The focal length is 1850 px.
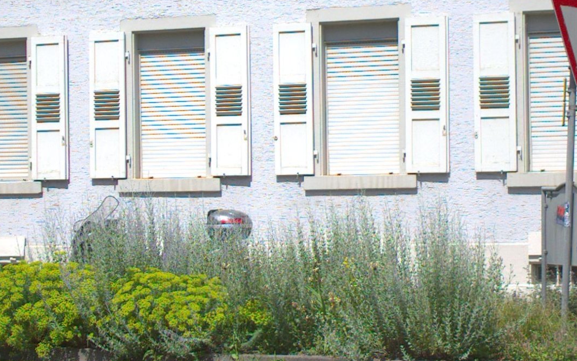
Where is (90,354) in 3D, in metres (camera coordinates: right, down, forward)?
(-1.77, 1.55, 16.55)

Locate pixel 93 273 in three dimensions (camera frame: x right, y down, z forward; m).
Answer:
(-1.80, 0.86, 17.10)

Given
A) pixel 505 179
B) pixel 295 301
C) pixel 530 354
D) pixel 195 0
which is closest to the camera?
pixel 530 354

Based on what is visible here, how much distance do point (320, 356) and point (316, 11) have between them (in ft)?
26.8

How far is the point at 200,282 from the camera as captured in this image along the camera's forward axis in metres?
16.4

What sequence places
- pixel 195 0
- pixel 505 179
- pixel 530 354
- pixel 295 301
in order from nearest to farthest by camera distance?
pixel 530 354 < pixel 295 301 < pixel 505 179 < pixel 195 0

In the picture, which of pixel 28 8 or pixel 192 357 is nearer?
pixel 192 357

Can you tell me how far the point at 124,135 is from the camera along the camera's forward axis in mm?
23927

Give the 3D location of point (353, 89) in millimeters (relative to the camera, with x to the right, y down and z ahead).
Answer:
(806, -1121, 23048)

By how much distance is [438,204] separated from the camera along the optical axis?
73.8ft

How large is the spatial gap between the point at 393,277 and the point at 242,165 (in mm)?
8193

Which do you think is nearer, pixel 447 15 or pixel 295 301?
pixel 295 301

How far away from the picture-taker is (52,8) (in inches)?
960

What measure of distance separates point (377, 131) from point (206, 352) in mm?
7724

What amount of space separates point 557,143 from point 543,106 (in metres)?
0.46

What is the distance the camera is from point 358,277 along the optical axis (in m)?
16.2

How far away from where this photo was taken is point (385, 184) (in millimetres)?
22715

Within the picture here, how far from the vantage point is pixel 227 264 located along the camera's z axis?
17027 millimetres

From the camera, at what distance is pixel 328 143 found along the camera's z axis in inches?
904

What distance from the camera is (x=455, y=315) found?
14.9 meters

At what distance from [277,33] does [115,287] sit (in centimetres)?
770

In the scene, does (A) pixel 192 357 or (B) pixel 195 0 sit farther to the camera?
(B) pixel 195 0

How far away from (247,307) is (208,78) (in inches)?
326
